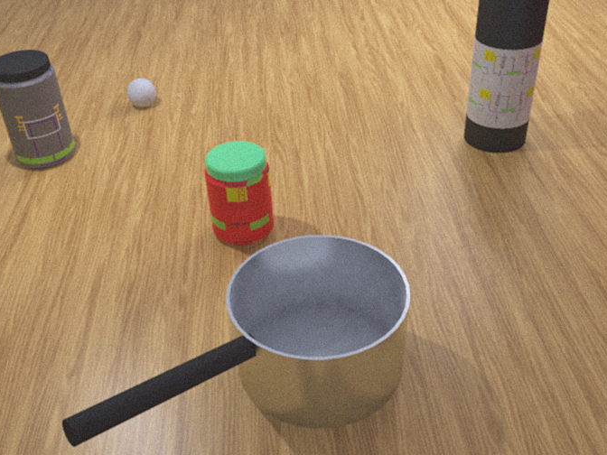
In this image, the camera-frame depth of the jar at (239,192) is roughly 81.3 cm.
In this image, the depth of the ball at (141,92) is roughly 114.3 cm.
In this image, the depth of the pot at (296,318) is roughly 75.5 cm.
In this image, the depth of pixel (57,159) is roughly 102.5 cm.
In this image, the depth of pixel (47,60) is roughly 96.9 cm.
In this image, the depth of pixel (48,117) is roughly 98.7 cm.
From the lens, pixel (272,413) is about 65.5 cm away.
